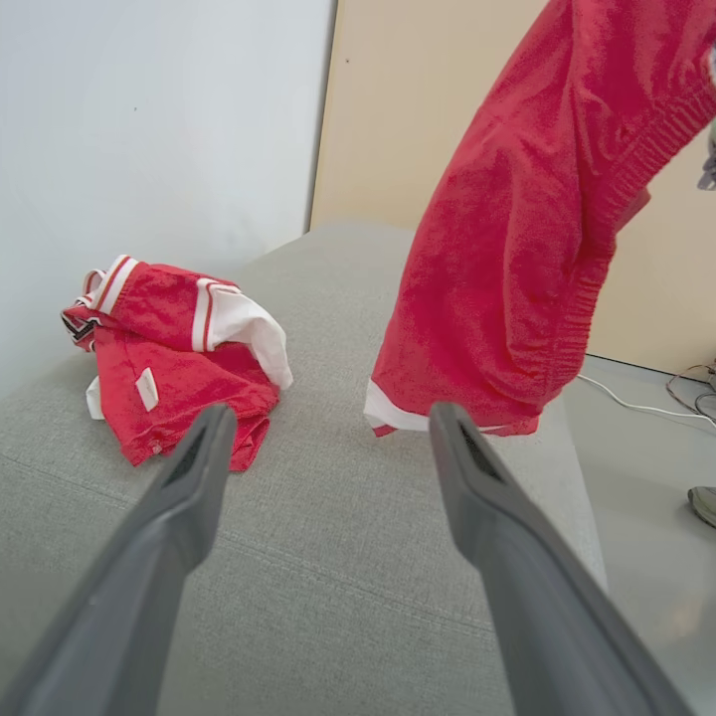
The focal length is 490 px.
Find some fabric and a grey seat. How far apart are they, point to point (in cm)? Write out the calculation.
Fabric: at (605, 97), depth ≈ 19.4 cm
Grey seat: at (335, 625), depth ≈ 31.6 cm
Offset in the image plane ≈ 29.6 cm
Depth offset = 31.6 − 19.4 = 12.2 cm
Total distance = √(offset in the image plane² + depth offset²) = √(29.6² + 12.2²) = 32.0 cm
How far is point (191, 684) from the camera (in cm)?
35.6
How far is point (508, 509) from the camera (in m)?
0.077
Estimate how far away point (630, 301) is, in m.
1.360
